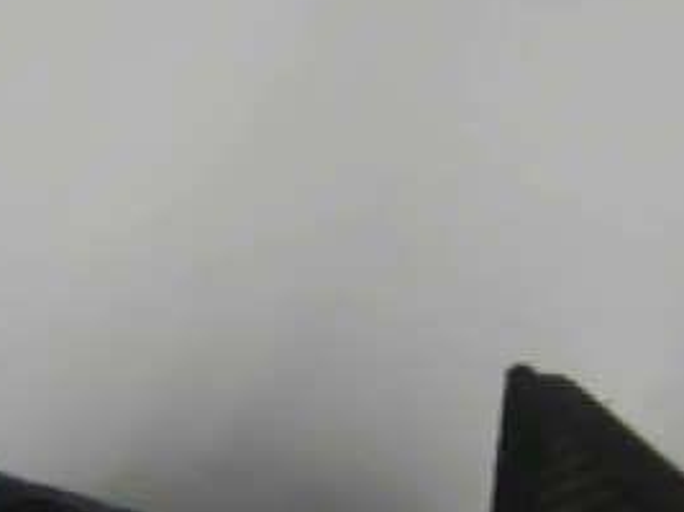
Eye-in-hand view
**Question:** If I'm looking through this camera, how far away is pixel (439,456)?
**Answer:** 33.1 cm

**Question:** What is the distance between the camera and pixel (129,362)?
**Answer:** 39.0 cm

**Question:** How far off is pixel (454,413) from whoever took this picture?
**Answer:** 33.5 cm

**Question:** Tell me: pixel (88,275) or pixel (388,474), which is nearer the camera?
**Answer:** pixel (388,474)

**Question:** In this picture, how far from the camera is pixel (139,428)?
**Answer:** 37.5 cm

**Question:** What is the direct line distance between pixel (439,456) and pixel (129,362)?
**Answer:** 11.1 cm

**Question:** Depth of pixel (288,270) from the viewer?
**Answer:** 38.5 cm

**Question:** Could you work out the distance between pixel (388,474) and pixel (88,275)?
**Answer:** 13.8 cm

